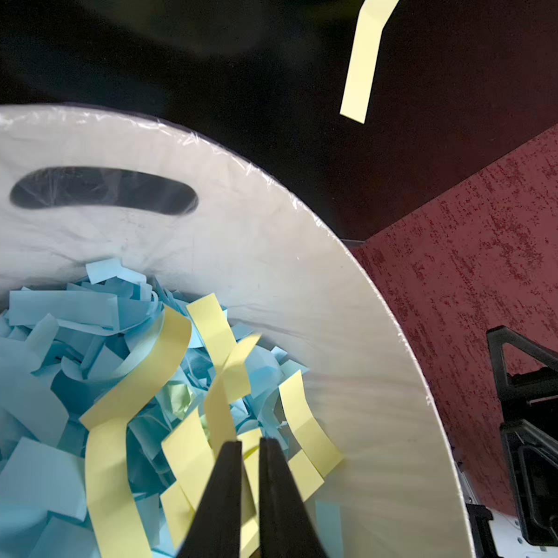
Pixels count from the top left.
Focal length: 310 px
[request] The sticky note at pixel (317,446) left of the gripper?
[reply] No
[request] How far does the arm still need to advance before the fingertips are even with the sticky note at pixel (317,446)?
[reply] Estimated 3.1 inches.
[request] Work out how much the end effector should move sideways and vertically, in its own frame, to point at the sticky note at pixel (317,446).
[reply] The gripper should go 1.8 inches to the right and 4.1 inches down.
